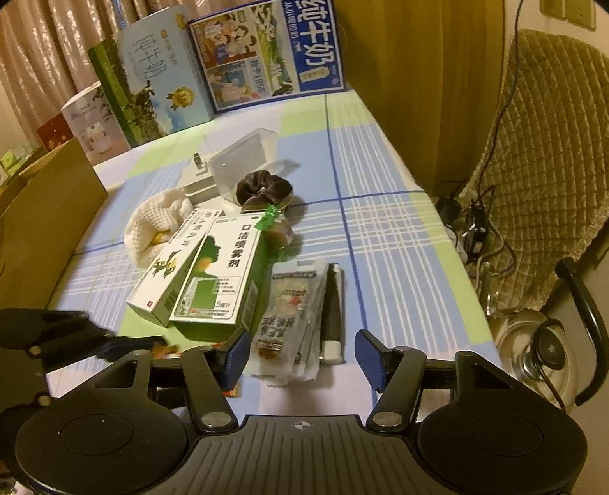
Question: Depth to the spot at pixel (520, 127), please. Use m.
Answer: 0.503 m.

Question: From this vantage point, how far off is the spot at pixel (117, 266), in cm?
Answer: 29.8 cm.

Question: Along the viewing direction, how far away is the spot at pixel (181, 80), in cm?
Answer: 47.8 cm.

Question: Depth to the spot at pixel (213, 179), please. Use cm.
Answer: 31.6 cm.

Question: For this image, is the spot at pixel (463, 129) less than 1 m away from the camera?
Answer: Yes.

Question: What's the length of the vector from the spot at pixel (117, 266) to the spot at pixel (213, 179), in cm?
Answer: 15.8 cm.

